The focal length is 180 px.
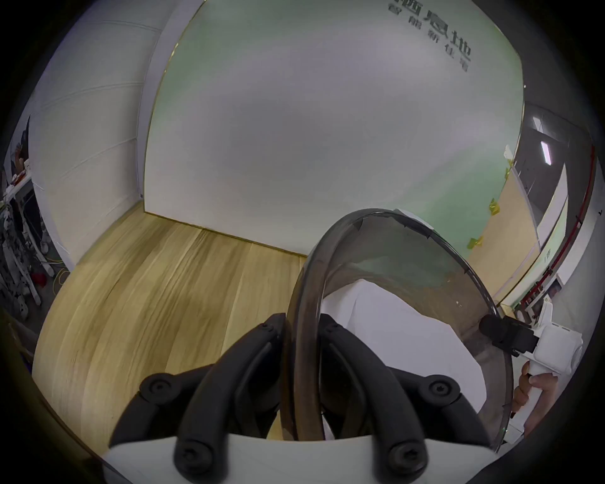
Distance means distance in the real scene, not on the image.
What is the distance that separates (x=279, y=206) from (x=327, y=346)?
1.191 ft

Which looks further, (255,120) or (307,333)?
(255,120)

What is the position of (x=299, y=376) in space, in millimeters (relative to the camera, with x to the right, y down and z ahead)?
(-1, 62, 68)

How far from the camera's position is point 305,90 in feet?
0.90

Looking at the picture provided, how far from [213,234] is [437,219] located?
0.65 metres

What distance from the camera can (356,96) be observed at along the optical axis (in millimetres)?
283

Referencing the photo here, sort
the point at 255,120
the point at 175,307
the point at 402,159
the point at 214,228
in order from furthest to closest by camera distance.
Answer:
the point at 214,228 > the point at 402,159 > the point at 255,120 > the point at 175,307

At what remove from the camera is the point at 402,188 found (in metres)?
0.40

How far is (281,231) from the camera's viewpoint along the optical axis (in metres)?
0.44

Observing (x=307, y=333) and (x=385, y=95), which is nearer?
(x=307, y=333)

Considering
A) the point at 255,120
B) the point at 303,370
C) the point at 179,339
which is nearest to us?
the point at 303,370

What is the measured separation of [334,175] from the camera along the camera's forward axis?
377mm

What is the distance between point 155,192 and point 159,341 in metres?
0.36

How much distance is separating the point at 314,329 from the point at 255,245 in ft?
1.28

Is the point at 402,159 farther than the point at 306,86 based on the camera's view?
Yes

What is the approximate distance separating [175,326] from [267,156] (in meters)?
0.37

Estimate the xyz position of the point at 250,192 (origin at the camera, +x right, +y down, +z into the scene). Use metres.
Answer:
(-0.118, -0.113, 0.384)

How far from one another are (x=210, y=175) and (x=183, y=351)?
13.99 inches

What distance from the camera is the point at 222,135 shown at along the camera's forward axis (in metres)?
0.31

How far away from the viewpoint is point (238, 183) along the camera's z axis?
1.213ft

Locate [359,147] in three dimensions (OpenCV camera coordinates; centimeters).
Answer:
(12.4, -20.8, 34.4)

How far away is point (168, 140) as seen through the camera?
290 mm

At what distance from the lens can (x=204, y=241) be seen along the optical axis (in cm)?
39.5
